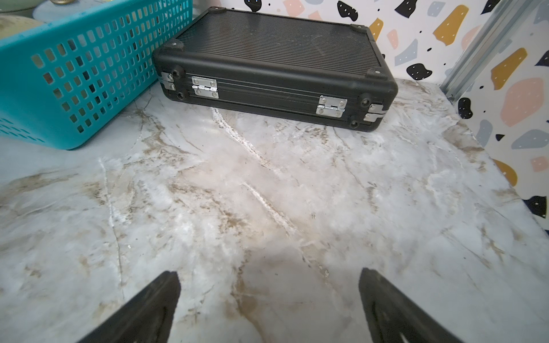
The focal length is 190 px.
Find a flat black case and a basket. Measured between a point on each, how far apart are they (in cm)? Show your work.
Flat black case: pixel (276, 59), depth: about 23.9 cm
Basket: pixel (74, 74), depth: about 17.8 cm
Gap across the image: about 19.4 cm
Depth gap = 23.9 - 17.8 = 6.1 cm
Straight-line distance = sqrt(gap across the image^2 + depth gap^2) = sqrt(19.4^2 + 6.1^2) = 20.3 cm
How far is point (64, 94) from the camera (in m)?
0.175
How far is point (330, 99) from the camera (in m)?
0.230
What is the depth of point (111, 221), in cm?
16.7
